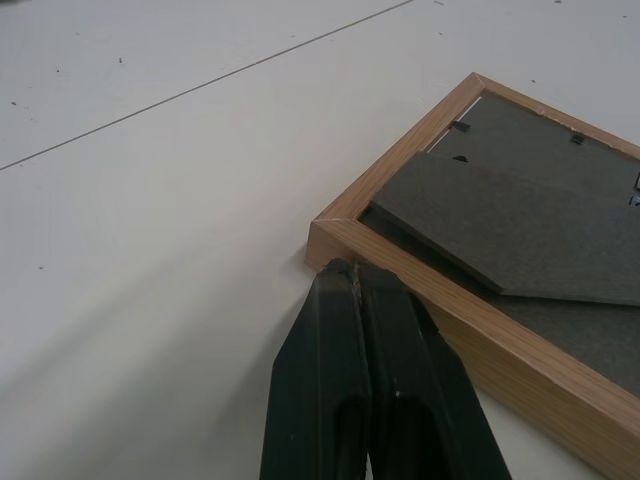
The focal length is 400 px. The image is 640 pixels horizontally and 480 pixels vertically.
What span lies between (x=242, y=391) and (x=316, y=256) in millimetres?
42

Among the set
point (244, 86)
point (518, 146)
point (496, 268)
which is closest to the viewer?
point (496, 268)

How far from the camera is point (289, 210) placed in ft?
0.471

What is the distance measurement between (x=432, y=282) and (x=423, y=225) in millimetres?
15

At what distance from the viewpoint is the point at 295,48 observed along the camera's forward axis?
215 millimetres

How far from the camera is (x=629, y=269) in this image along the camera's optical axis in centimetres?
10.5

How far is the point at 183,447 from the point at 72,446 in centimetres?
2.6

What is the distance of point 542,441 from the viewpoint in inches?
3.99

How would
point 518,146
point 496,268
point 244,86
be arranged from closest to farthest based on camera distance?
point 496,268
point 518,146
point 244,86

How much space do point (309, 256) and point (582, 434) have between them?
8.2 centimetres

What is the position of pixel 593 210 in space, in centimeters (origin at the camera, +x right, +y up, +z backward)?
(8.2, 1.0, -11.6)

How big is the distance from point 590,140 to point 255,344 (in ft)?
0.487

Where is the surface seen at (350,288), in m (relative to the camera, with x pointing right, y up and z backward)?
(0.006, -0.009, -0.080)

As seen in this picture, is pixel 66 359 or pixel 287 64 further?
pixel 287 64

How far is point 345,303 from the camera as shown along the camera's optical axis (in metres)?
0.073

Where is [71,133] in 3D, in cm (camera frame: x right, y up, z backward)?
(-9.7, 4.3, -15.3)

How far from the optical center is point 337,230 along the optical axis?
10.5 cm

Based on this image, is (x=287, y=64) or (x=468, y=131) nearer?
(x=468, y=131)

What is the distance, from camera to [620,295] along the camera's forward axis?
99 mm

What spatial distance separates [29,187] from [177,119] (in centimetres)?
6.1

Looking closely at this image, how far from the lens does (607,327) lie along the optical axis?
0.324 feet

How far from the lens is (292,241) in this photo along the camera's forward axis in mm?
135
